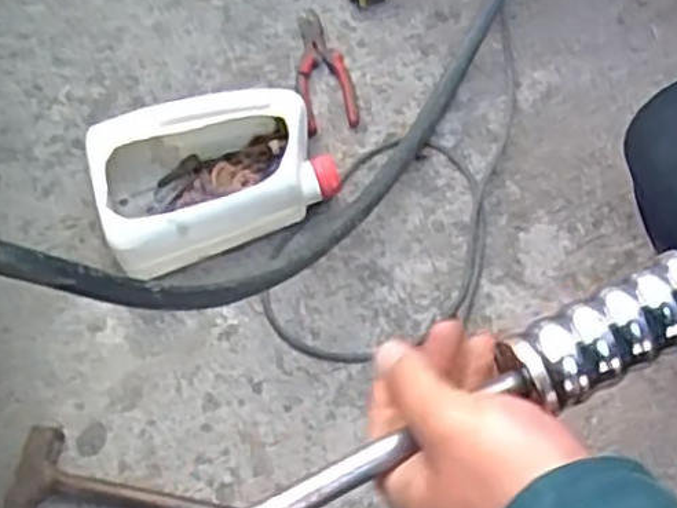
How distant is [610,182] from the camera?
92.0 centimetres

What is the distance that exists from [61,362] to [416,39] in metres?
0.527

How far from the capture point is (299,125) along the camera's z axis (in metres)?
0.904

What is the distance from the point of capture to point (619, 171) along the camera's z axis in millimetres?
926

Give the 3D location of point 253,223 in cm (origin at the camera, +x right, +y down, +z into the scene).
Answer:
(-8.3, -3.1, 88.8)

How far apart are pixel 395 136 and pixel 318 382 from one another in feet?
0.947

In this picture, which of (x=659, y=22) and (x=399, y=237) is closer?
(x=399, y=237)

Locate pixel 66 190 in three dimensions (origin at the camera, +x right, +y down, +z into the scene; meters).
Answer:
(-0.293, -0.070, 0.990)

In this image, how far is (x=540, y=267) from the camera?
88.6 centimetres

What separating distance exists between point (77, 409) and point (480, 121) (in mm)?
506

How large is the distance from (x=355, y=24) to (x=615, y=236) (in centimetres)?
40.4

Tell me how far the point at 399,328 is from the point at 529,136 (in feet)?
0.868

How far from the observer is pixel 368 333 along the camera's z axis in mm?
876

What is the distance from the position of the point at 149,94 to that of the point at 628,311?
76.0 centimetres

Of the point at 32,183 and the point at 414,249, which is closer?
the point at 414,249

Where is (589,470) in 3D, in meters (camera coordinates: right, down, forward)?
(0.090, 0.078, 0.317)

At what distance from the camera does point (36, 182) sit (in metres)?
1.005

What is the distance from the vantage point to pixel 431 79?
1002 mm

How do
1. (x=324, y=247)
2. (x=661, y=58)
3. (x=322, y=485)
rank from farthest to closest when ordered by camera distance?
(x=661, y=58) → (x=324, y=247) → (x=322, y=485)

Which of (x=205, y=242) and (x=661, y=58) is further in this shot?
(x=661, y=58)

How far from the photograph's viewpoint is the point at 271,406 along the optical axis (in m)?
0.856

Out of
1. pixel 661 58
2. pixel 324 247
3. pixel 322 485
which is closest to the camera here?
pixel 322 485

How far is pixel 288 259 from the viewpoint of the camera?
2.659 ft
